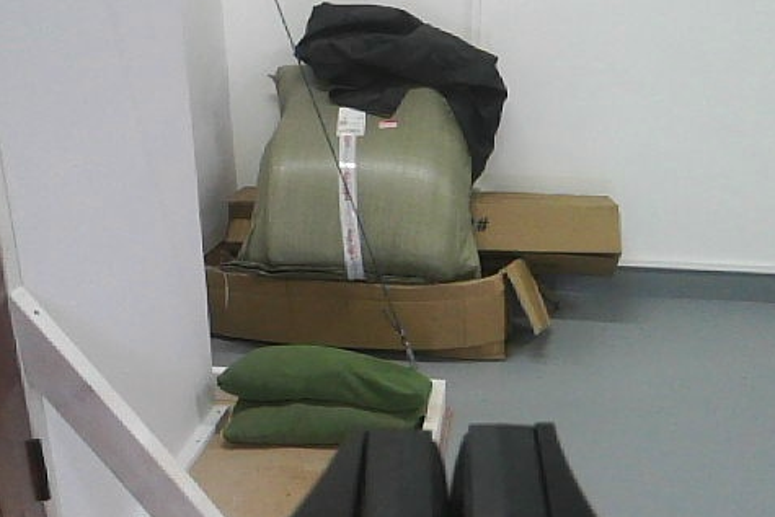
**Question:** Set the gripper width for the green sack at pixel (x=274, y=374): how wide is it? Use a full sentence.
**Answer:** Measured across, the green sack at pixel (x=274, y=374) comes to 0.12 m.

**Question:** Range to the green sack at pixel (x=274, y=374)? Use a full sentence.
**Answer:** The camera is separated from the green sack at pixel (x=274, y=374) by 1.79 m.

**Question:** What is the real-world size of the green sack at pixel (x=274, y=374) at its longest? Use a full sentence.
**Answer:** The longest side of the green sack at pixel (x=274, y=374) is approximately 0.45 m.

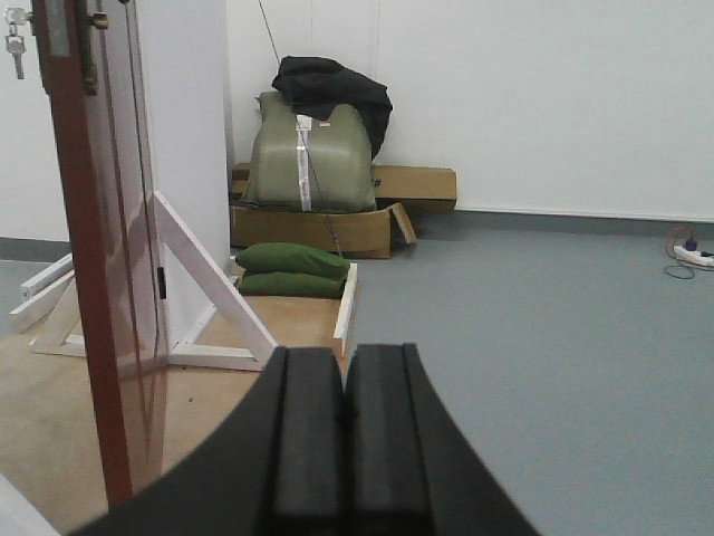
**Question:** Range to the green sack at pixel (x=269, y=256)? Use a full sentence.
**Answer:** The camera is separated from the green sack at pixel (x=269, y=256) by 2.27 m.

